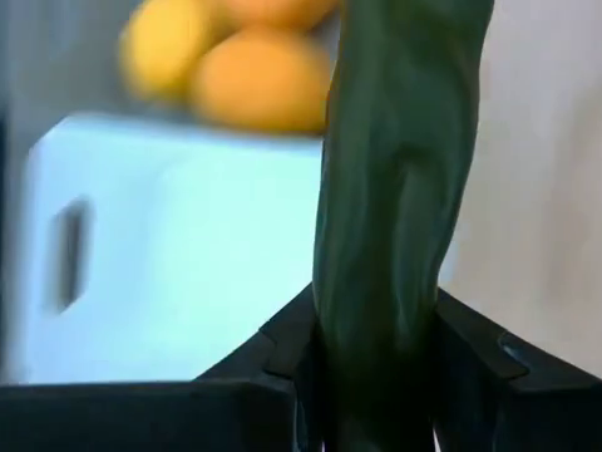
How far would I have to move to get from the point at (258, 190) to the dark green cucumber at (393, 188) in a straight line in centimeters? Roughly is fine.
It's about 18 cm.
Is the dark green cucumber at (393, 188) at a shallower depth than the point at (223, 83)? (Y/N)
Y.
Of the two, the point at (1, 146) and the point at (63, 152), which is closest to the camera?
It's the point at (63, 152).
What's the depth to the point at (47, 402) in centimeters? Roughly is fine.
Looks like 4 cm.
